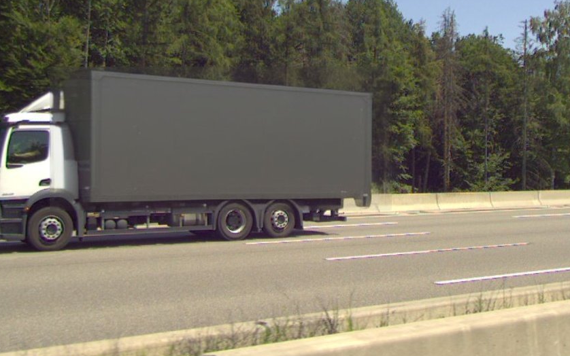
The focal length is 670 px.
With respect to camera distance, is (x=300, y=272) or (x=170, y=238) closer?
(x=300, y=272)

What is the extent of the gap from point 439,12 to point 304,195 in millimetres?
59143

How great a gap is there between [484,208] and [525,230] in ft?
34.8

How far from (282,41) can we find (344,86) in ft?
22.6

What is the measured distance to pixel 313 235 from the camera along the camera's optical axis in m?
17.5

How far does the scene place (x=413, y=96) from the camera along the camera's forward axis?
6635cm

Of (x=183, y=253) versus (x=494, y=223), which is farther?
(x=494, y=223)

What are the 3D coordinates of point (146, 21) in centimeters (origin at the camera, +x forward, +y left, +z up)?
(5578, 1161, 1265)

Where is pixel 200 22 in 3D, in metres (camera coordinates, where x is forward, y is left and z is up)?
(53.09, 6.67, 12.00)

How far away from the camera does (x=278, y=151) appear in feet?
59.5

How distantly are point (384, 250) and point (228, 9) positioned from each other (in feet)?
158

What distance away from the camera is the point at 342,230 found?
18.3m

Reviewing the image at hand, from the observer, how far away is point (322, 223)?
18.9 meters

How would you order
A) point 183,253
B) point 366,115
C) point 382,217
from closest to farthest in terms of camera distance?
point 183,253, point 366,115, point 382,217

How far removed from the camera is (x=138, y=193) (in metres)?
16.7

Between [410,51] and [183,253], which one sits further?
[410,51]

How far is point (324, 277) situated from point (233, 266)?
181 centimetres

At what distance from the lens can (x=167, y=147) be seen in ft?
54.4

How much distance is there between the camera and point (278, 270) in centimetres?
1114

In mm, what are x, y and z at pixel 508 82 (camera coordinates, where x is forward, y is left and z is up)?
(63402, -21367, 8778)

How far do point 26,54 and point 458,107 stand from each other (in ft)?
157

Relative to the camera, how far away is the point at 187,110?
55.1 feet

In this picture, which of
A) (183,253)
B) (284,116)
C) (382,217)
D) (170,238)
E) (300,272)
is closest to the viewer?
(300,272)
